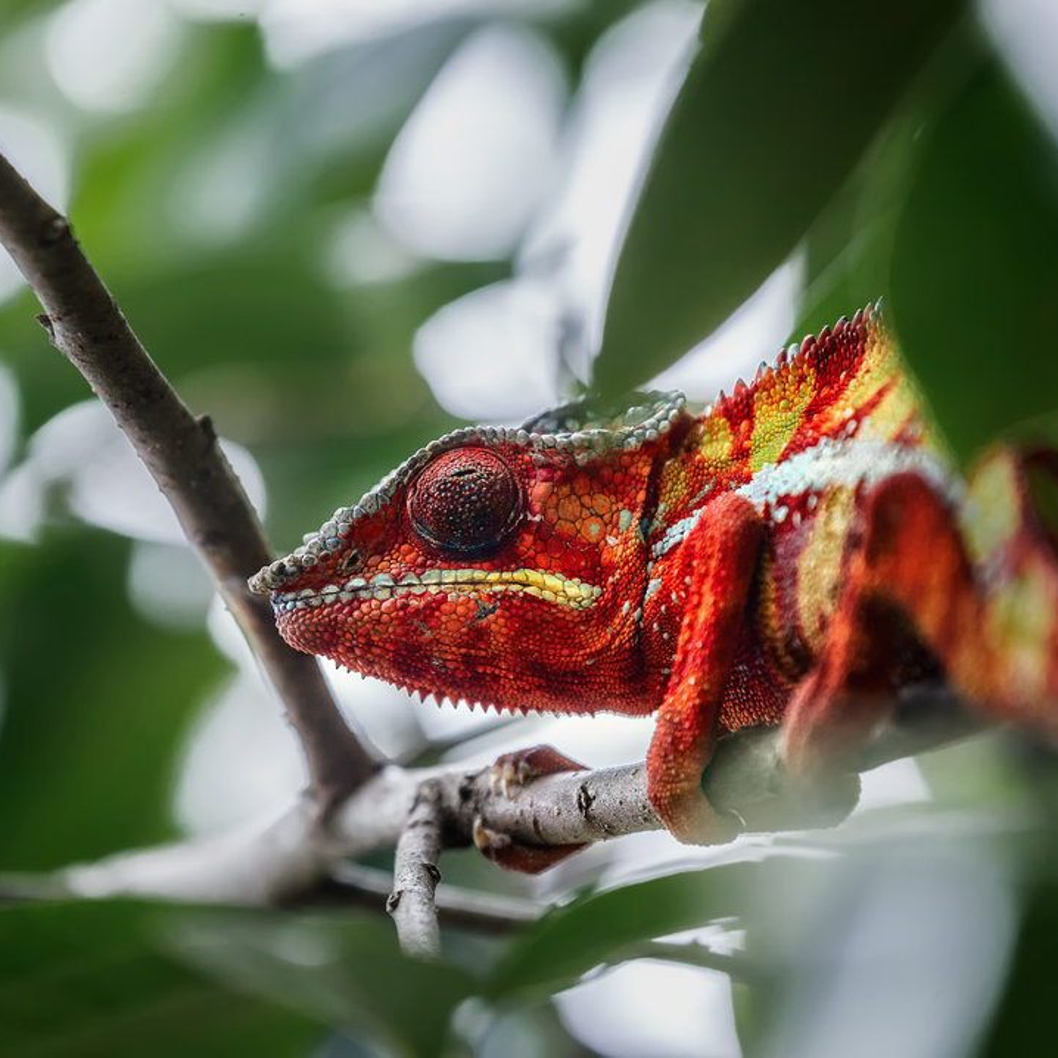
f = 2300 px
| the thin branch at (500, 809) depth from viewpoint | 23.0 cm. |
